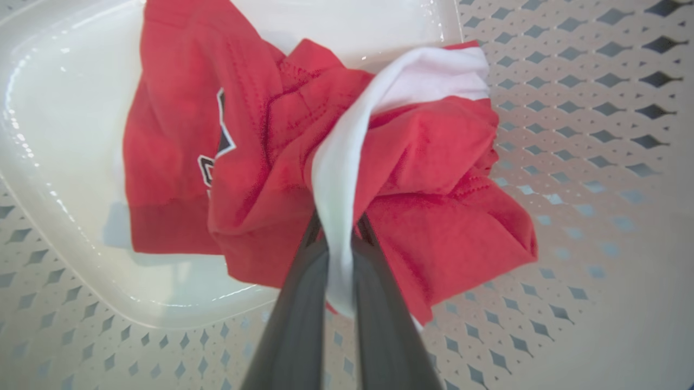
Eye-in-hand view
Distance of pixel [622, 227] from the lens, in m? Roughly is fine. Approx. 0.11 m.
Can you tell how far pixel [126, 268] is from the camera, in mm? Approx. 147 mm.
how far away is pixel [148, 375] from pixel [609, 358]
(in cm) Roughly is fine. Approx. 21 cm.
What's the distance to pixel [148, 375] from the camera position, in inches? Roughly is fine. Approx. 5 in.
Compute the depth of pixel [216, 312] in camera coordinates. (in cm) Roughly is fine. Approx. 16 cm.
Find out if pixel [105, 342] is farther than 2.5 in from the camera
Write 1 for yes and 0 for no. 1
